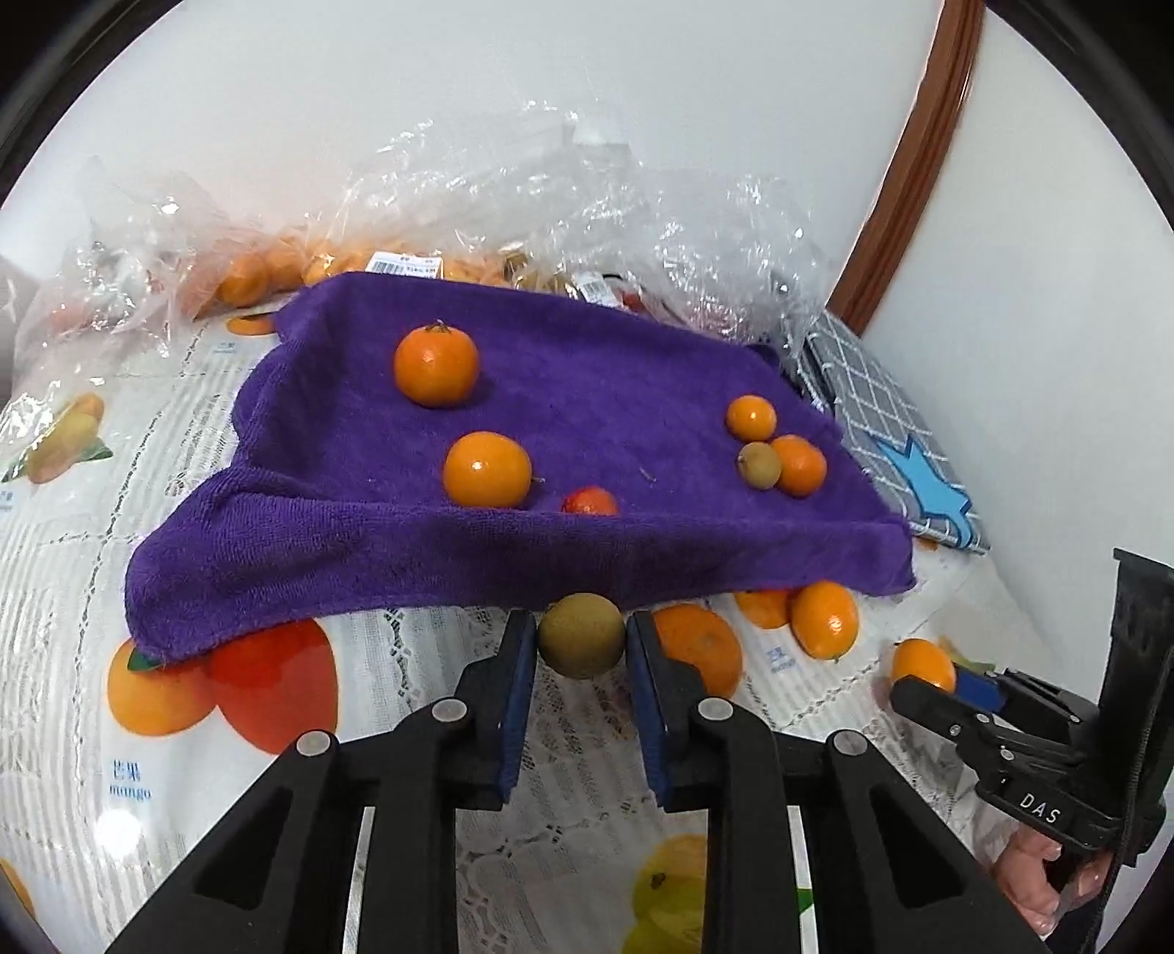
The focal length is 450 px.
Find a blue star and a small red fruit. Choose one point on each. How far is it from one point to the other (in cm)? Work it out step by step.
Blue star: at (943, 501), depth ≈ 33.4 cm
Small red fruit: at (593, 498), depth ≈ 17.0 cm
Gap across the image ≈ 35.0 cm
Depth gap = 33.4 - 17.0 = 16.4 cm
Straight-line distance = sqrt(gap across the image^2 + depth gap^2) = sqrt(35.0^2 + 16.4^2) = 38.7 cm
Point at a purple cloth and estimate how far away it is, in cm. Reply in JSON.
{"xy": [328, 514], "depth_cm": 11.1}
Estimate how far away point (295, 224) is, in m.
0.260
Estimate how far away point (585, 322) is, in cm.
29.8
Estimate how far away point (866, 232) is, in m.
0.506
